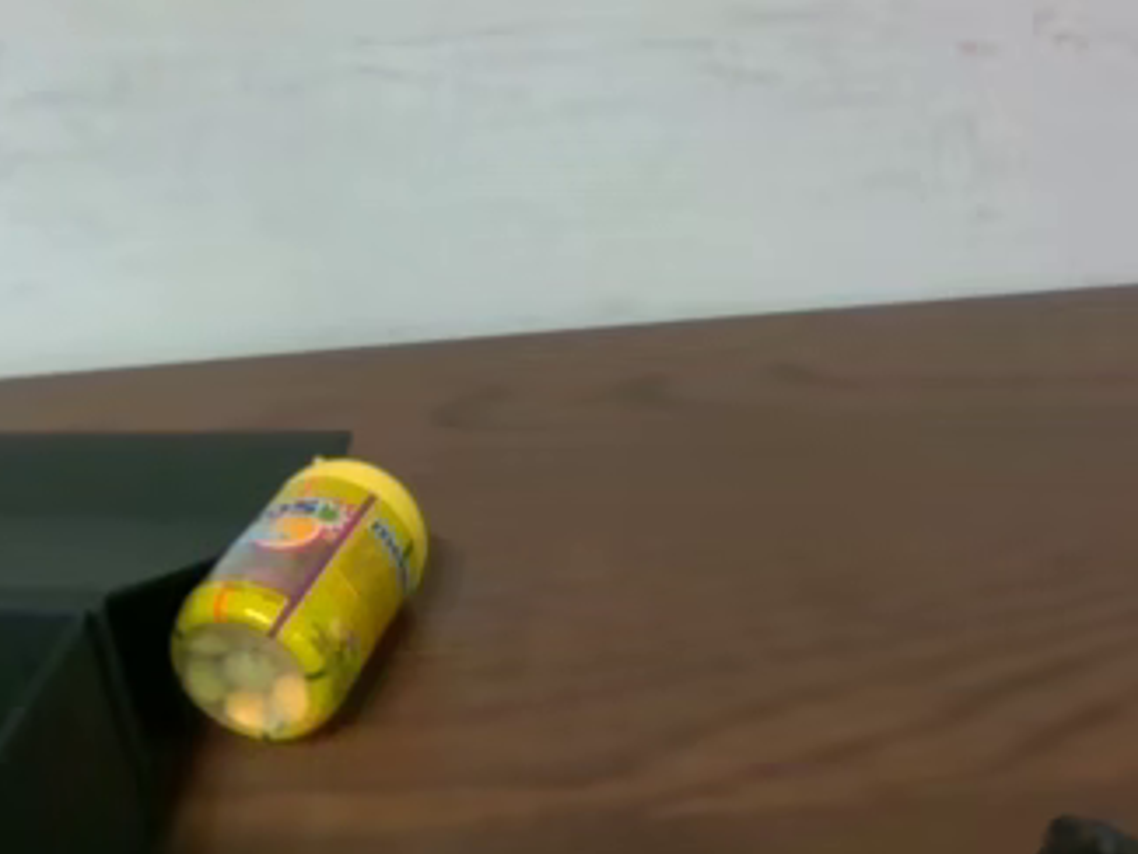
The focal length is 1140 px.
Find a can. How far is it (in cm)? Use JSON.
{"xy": [306, 589], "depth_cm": 34.2}
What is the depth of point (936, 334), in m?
0.593
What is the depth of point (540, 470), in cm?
50.2
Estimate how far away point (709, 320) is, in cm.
63.3
